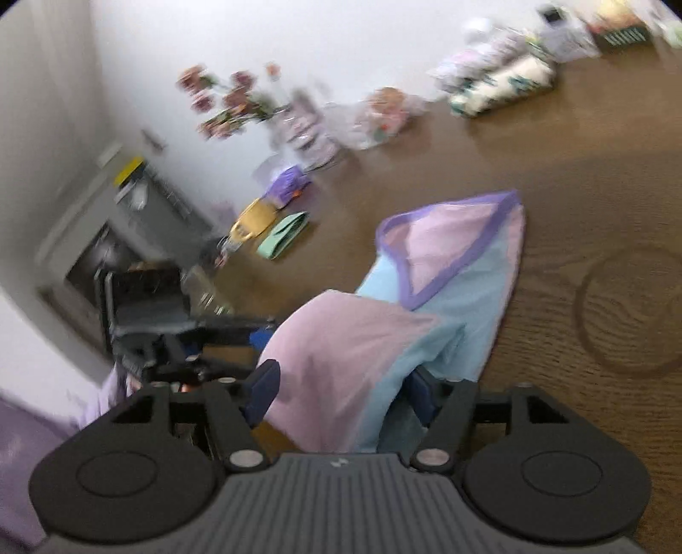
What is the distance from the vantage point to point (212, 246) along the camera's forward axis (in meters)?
2.760

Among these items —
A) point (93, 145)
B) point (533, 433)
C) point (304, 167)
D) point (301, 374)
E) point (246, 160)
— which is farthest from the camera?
point (93, 145)

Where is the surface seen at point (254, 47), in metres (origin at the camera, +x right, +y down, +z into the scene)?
(-0.291, -0.799, 0.797)

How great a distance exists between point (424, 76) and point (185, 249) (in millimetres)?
2813

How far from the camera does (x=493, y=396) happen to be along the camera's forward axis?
0.081 m

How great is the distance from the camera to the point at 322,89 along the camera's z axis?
33.18 inches

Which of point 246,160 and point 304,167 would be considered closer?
point 304,167

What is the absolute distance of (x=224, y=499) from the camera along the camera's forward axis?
0.043 metres

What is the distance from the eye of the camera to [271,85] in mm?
901

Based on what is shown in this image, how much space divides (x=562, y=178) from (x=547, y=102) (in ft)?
0.617

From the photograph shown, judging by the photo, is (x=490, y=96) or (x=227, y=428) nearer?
(x=227, y=428)

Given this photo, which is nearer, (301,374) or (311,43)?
(301,374)

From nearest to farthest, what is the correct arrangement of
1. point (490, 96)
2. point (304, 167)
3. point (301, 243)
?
point (490, 96) → point (301, 243) → point (304, 167)

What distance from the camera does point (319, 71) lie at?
2.564 ft

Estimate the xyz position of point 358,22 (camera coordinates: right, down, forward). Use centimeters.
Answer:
(4.0, -65.1, 57.3)

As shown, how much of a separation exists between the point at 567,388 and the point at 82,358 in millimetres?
3585

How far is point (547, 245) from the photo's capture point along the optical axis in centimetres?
17.1

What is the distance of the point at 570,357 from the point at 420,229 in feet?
0.612

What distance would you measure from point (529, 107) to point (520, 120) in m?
0.040

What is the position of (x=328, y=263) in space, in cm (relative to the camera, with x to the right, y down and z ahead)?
(-1.7, -3.2, 39.1)

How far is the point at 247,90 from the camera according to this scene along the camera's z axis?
79.4cm

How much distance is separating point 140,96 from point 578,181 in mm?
2318

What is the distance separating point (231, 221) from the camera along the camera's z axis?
2473 millimetres
